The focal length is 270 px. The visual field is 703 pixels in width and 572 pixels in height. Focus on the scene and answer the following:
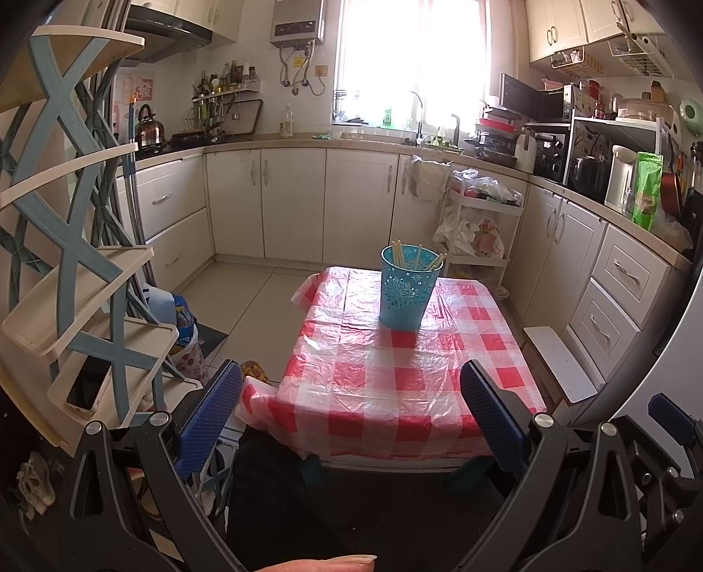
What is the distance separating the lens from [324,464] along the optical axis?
2.220 feet

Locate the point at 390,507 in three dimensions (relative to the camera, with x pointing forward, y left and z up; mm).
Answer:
(561, -114, -621)

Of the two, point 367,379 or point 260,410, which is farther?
point 367,379

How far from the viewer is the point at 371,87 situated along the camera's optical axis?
5.070 feet

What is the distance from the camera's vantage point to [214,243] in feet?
5.367

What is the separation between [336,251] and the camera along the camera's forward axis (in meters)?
1.582

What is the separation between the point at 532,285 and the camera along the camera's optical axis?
3.819ft

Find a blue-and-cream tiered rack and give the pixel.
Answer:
(75,273)

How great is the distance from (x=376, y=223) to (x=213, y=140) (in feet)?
4.222

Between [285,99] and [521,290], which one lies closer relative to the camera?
[521,290]

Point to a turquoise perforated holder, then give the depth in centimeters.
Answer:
(409, 288), 53.3 centimeters

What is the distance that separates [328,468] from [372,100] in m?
2.085

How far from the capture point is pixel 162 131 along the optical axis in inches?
44.49

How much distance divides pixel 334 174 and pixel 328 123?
0.639 m

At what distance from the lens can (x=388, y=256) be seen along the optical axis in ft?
1.956

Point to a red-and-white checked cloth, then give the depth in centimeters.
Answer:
[396, 379], 47.4 centimeters

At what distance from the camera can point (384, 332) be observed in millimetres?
590

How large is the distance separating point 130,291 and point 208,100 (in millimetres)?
1859

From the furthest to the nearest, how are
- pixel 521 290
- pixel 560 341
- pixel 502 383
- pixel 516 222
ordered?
pixel 521 290 → pixel 516 222 → pixel 560 341 → pixel 502 383

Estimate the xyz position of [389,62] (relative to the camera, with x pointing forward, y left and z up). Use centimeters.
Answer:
(143.0, -28.3, 159.7)
